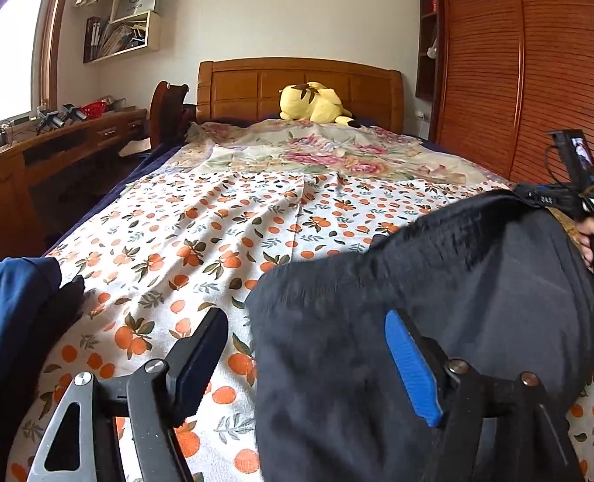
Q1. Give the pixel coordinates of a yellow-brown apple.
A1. no yellow-brown apple in this image

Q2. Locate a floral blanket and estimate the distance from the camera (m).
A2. (325, 152), 1.00 meters

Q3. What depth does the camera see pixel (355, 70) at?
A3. 1.44 meters

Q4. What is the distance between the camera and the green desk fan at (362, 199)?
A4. green desk fan not visible

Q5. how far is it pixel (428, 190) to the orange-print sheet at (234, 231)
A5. 0.51 meters

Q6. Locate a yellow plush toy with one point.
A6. (313, 103)

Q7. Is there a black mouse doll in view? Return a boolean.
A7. false

